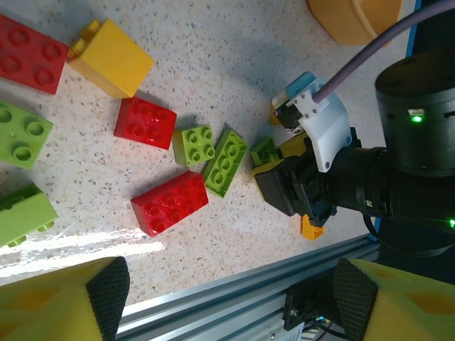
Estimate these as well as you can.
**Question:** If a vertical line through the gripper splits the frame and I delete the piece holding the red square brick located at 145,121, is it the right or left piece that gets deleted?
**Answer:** left

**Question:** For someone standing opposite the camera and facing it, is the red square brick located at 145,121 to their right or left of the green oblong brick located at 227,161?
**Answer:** right

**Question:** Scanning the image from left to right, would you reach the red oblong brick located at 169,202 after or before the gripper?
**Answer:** before

